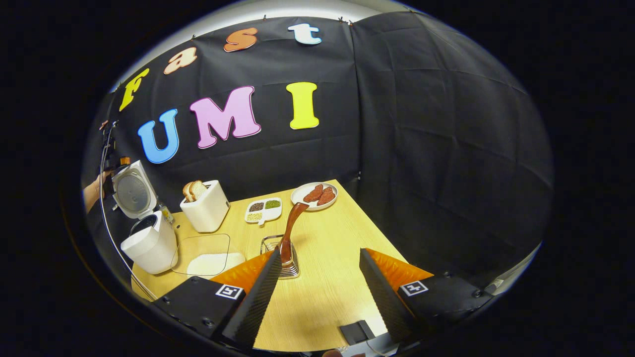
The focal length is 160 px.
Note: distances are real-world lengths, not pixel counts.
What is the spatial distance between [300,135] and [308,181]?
30.4 cm

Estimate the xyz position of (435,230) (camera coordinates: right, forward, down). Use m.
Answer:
(0.590, 0.600, 0.272)

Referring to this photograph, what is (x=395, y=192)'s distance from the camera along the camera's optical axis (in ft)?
2.64

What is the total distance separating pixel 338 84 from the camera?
2.390ft

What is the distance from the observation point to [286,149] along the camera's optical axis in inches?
31.96

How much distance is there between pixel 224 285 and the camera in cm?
6.3

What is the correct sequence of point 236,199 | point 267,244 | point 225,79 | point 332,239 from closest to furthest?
point 267,244 < point 332,239 < point 225,79 < point 236,199

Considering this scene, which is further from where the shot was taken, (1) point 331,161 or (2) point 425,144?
(1) point 331,161

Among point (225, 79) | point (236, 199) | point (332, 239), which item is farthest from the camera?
point (236, 199)

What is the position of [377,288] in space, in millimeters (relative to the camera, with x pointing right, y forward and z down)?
(42, 81, 83)

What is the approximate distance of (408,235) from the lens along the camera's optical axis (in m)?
0.77

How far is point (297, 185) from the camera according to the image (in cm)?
92.0

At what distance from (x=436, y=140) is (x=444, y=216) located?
1.290 ft

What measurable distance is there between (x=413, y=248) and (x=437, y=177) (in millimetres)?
497

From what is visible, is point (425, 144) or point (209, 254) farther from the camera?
point (425, 144)

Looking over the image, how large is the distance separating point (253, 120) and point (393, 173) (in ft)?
2.57

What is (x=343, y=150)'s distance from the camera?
916 millimetres

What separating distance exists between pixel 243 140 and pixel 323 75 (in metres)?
0.58

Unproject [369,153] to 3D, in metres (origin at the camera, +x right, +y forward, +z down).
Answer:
(0.308, 0.892, -0.192)

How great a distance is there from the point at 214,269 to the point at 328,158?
2.700 ft

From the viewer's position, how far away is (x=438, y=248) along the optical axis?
0.58m

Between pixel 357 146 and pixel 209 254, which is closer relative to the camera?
pixel 209 254

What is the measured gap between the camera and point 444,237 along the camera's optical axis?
0.55m
